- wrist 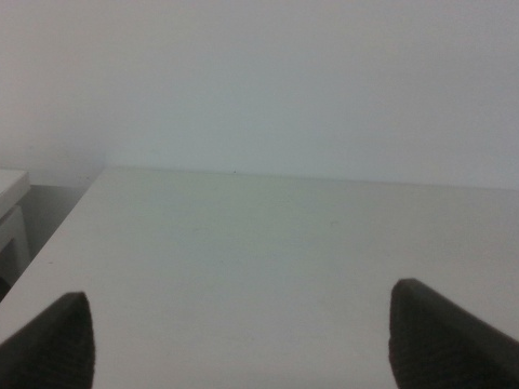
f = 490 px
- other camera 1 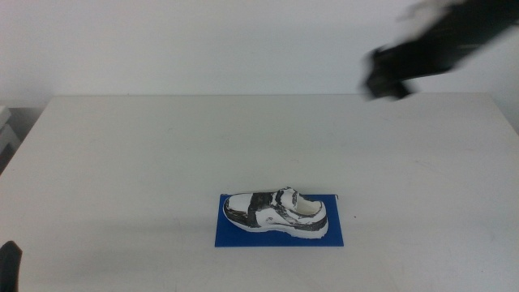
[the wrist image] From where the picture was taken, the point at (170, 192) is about 0.602 m away.
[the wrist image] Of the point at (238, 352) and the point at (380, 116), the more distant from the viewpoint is the point at (380, 116).
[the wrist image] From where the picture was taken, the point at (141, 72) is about 0.592 m away.
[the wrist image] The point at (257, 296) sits 0.419 m from the camera.
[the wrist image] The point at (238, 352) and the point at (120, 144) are 0.369 m apart.
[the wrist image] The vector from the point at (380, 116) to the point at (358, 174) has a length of 0.080 m.
